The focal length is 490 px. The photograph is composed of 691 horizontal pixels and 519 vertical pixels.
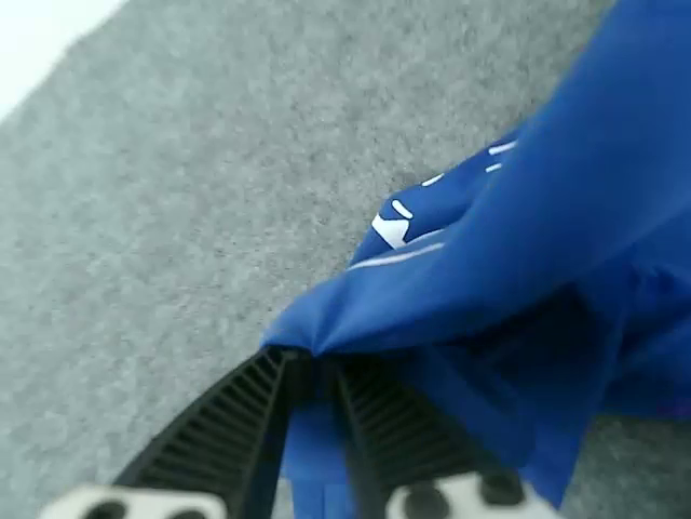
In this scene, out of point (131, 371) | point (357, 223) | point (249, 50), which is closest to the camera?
point (357, 223)

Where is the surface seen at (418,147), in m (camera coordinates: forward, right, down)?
(0.226, 0.035, -0.053)

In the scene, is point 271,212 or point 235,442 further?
point 271,212

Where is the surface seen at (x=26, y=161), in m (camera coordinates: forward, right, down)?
(0.358, -0.233, -0.073)

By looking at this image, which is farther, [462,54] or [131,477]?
[462,54]

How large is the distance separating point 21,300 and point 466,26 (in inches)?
12.27

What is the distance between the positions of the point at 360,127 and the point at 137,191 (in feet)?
0.480

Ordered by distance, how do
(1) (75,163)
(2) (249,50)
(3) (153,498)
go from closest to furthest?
(3) (153,498) < (2) (249,50) < (1) (75,163)

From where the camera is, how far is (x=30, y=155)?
35.8 cm

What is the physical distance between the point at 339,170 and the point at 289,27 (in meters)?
0.102

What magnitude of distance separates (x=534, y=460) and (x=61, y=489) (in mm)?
242

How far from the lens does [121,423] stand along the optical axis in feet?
0.831

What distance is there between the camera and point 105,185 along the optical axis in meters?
0.312

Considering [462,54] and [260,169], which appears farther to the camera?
[260,169]

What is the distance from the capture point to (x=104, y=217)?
0.304 meters

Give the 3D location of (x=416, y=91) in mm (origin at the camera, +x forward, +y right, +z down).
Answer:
(235, 35, -82)

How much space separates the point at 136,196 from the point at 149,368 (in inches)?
4.19

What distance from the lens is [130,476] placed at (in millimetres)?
80

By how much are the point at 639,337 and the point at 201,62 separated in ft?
0.917

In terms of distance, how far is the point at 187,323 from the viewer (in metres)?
0.253

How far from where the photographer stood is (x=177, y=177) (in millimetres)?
286

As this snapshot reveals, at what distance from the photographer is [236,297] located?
24.5 centimetres

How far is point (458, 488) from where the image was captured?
0.075m
